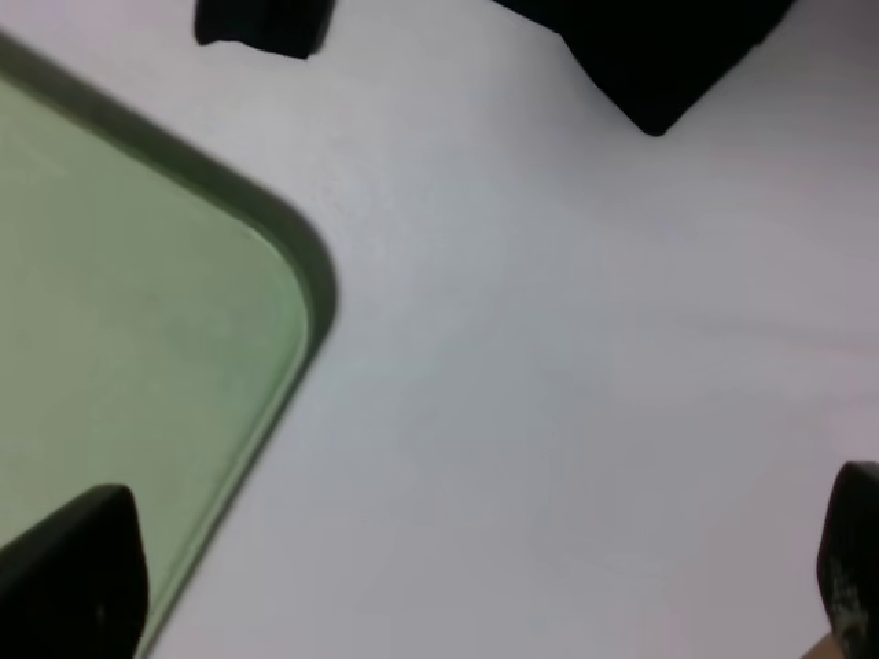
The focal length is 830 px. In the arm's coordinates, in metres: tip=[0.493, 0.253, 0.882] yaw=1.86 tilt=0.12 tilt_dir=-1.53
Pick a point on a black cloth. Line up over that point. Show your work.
Black cloth: at (654, 54)
Spot straight below the gripper: (511, 254)
Error right in the picture ~ 0.038 m
Error up in the picture ~ 0.061 m
Picture right, in the arm's axes = (cos(yaw), sin(yaw)) = (cos(1.86), sin(1.86)) = (-0.285, 0.958)
Picture up, in the arm's axes = (-sin(yaw), cos(yaw)) = (-0.958, -0.285)
Move = error right * picture right + error up * picture up = 0.038 * (-0.285, 0.958) + 0.061 * (-0.958, -0.285) = (-0.069, 0.019) m
Target = tip + move = (0.493, 0.253) + (-0.069, 0.019) = (0.424, 0.272) m
Length of the move = sqrt((-0.069)**2 + 0.019**2) = 0.072 m
Lined up to begin with (within 0.02 m)? 0.072 >= 0.02, so no
